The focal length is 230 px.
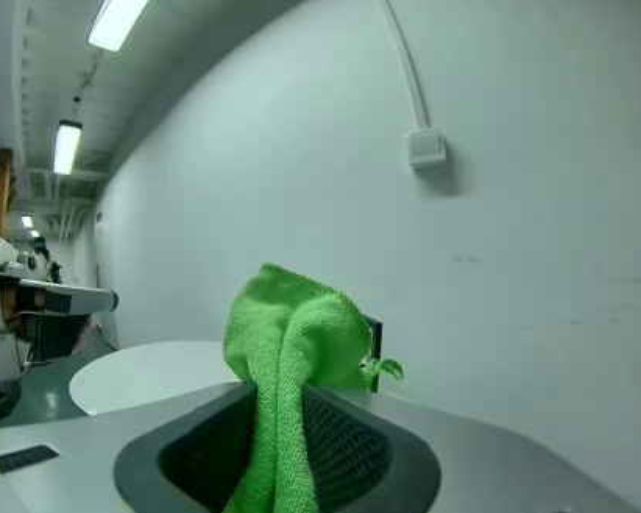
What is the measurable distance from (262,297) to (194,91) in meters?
1.610

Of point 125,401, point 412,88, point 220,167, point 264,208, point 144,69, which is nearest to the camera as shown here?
point 125,401

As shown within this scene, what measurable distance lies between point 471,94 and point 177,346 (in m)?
1.242

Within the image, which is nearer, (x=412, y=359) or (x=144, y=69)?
(x=412, y=359)

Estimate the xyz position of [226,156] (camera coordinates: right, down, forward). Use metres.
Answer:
(-0.399, -0.446, 0.948)

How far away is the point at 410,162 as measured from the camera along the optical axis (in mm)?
535

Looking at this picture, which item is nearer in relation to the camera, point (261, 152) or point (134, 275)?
point (261, 152)

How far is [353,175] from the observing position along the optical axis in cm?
65.3

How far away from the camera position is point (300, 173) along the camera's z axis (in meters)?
0.747

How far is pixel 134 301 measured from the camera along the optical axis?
5.312 ft

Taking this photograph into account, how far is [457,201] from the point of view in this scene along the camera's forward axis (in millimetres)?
520

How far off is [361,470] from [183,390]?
0.633 meters

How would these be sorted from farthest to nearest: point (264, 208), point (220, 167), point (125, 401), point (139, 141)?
point (139, 141), point (220, 167), point (264, 208), point (125, 401)

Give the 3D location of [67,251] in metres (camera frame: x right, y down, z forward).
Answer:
(-4.426, -0.167, 2.796)

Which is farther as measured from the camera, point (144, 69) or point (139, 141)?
point (139, 141)

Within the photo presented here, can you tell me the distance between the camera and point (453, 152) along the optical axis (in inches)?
20.53

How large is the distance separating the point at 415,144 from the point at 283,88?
1.881 feet

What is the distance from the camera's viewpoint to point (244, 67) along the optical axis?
0.907m

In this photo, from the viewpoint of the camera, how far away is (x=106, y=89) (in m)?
1.296

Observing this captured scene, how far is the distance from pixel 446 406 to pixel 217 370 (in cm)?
64.3

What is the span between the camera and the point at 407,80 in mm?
563

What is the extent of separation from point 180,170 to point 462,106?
1.343 meters

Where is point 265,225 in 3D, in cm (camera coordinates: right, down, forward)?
(-19.2, -11.3, 82.3)
